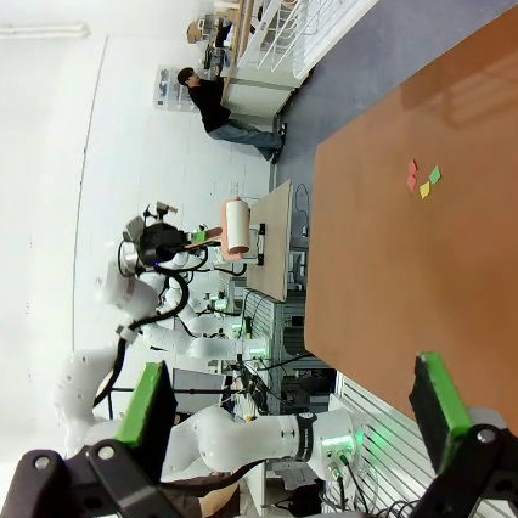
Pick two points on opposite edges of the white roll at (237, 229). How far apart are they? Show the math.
True size ≈ 10.7 cm
Opposite edges: (237, 201), (237, 253)
Size in pixels = 253 - 201 = 52 px
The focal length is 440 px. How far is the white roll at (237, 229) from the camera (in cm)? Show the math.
Depth = focal length · true size / size in pixels = 440 · 10.7 / 52 = 90.5 cm
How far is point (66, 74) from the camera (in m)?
3.507
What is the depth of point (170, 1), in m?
3.277
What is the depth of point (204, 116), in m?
3.797
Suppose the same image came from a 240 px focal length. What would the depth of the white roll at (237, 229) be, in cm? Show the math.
Depth = focal length · true size / size in pixels = 240 · 10.7 / 52 = 49.4 cm
